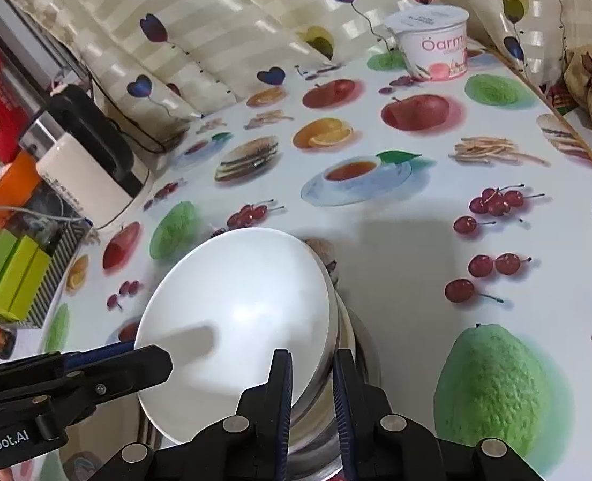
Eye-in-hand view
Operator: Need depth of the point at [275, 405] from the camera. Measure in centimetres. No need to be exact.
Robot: about 8 centimetres
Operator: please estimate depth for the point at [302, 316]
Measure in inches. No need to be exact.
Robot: about 6 inches
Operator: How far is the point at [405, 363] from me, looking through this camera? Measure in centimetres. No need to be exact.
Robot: about 19 centimetres
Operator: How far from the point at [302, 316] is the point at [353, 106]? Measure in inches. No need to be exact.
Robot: about 13 inches
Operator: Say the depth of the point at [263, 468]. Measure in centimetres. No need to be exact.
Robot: about 6 centimetres
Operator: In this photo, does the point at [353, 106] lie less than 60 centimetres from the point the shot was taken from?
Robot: yep
